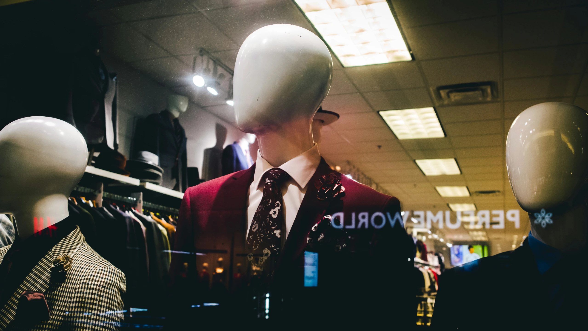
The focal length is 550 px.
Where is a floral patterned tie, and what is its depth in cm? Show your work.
Position in the image: (268, 223)
Opposite edges: (260, 271), (277, 167)
Apparent size = √((277 - 260)² + (271 - 167)²) = 105 px
True size ≈ 27.6 cm
Depth = focal length × true size / apparent size = 550 × 27.6 / 105 = 144.6 cm
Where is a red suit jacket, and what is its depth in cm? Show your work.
Position in the image: (340, 269)
Opposite edges: (177, 230), (409, 270)
Apparent size = √((409 - 177)² + (270 - 230)²) = 235 px
True size ≈ 60.9 cm
Depth = focal length × true size / apparent size = 550 × 60.9 / 235 = 142.5 cm
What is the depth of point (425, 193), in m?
1.832
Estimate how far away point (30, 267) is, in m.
1.679
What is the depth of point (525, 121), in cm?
135.2
